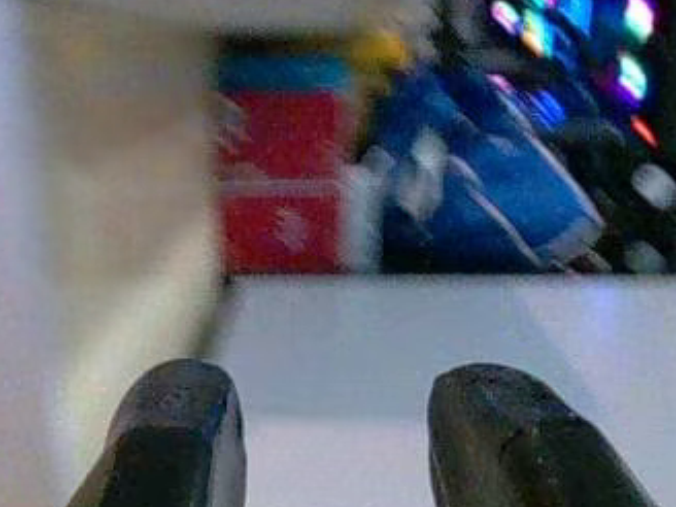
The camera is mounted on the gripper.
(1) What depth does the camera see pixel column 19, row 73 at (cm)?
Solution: 38.0cm
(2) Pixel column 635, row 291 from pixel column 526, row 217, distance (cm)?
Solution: 16.9cm
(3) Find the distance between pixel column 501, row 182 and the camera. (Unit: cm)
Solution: 106.0cm
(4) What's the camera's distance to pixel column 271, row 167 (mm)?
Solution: 975mm
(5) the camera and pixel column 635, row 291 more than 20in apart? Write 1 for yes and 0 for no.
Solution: 1
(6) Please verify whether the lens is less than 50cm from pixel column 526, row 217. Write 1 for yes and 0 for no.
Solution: 0
